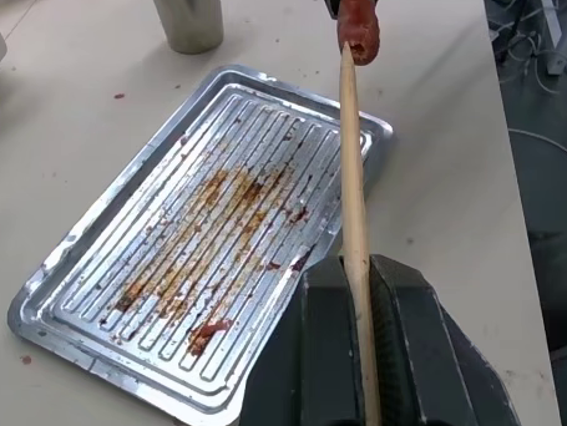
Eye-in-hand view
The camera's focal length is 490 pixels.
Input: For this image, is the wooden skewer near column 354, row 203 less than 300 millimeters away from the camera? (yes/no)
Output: yes
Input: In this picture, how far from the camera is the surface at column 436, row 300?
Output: Roughly 73 millimeters.
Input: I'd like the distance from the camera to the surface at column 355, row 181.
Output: I'd estimate 118 millimeters.
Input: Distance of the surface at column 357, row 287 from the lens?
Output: Close to 88 millimeters.
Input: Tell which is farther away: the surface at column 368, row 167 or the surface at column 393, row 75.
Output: The surface at column 393, row 75.
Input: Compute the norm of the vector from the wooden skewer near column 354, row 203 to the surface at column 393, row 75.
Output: Close to 268 millimeters.
